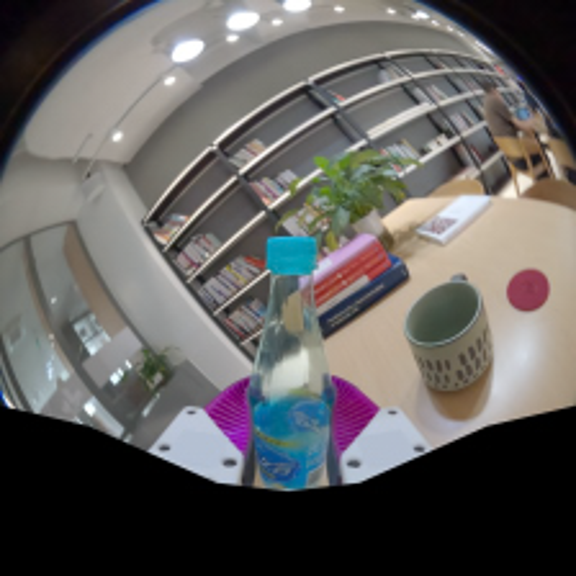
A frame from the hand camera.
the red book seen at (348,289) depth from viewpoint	47.4 cm
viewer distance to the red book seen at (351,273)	46.8 cm
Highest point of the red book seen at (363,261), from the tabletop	10.9 cm
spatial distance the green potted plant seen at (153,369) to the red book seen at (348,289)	231.0 cm
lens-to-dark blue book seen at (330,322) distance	48.6 cm
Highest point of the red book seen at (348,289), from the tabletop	7.6 cm
